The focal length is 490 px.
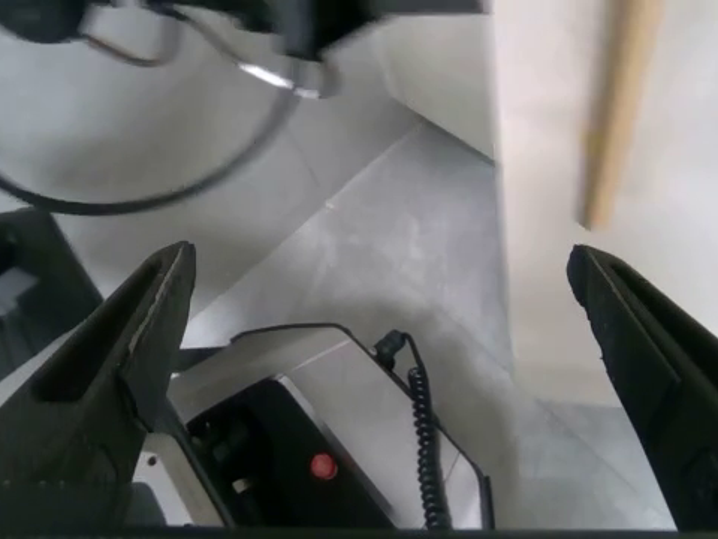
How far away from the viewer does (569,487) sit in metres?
0.64

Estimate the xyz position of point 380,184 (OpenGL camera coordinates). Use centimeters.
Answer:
(4.2, 16.5, -96.1)

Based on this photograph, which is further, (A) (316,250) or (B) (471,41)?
(A) (316,250)

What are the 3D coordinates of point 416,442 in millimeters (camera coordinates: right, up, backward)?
(65, -197, -560)

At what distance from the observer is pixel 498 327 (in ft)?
2.50

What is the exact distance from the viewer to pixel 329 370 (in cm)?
64.0

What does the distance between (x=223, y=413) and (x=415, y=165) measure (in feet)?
1.89

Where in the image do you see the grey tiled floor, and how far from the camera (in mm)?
(367, 238), 918 mm

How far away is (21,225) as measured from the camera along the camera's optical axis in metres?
0.49

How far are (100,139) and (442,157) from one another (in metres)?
0.58

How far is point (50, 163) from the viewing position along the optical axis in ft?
2.15

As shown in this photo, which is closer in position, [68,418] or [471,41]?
[68,418]

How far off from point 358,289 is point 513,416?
0.33 meters

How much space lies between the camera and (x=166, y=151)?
2.412 feet

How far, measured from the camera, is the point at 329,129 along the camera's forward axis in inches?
34.58

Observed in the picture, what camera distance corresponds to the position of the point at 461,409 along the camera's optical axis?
727 mm

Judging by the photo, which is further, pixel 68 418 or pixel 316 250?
pixel 316 250

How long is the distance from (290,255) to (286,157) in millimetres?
198
